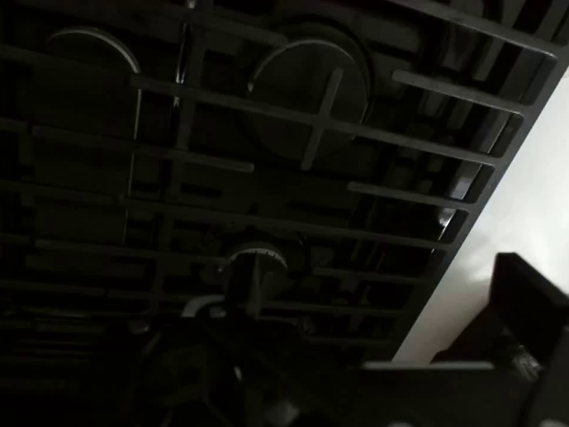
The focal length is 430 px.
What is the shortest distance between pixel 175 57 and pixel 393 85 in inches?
7.39

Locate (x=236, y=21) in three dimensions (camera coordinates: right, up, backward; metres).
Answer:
(-0.036, 0.147, -0.333)

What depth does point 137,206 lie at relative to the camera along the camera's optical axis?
0.36 m

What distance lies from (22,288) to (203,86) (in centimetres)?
24.5

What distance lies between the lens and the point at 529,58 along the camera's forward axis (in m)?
0.36

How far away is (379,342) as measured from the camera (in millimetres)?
550

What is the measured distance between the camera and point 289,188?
42.8 centimetres

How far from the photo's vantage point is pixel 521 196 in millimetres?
493

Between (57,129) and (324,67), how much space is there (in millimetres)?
208

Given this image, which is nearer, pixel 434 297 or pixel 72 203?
pixel 72 203

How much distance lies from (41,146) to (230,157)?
0.15 metres

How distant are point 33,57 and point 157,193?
143mm

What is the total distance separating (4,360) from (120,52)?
1.067 ft

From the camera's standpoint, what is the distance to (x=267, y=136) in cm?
38.4

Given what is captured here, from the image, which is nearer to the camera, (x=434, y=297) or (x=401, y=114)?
(x=401, y=114)

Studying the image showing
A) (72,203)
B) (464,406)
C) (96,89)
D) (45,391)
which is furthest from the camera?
(45,391)

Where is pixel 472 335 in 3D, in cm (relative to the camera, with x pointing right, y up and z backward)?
(26.6, -17.3, -60.9)

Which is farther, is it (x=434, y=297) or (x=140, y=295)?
(x=434, y=297)

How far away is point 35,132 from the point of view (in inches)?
12.37

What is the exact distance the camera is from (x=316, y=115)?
36.8cm

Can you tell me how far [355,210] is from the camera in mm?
455

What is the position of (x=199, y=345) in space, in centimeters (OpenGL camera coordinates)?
(-2.2, -3.4, -11.1)

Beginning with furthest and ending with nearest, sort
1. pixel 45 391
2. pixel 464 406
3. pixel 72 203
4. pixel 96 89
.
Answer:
1. pixel 45 391
2. pixel 72 203
3. pixel 96 89
4. pixel 464 406
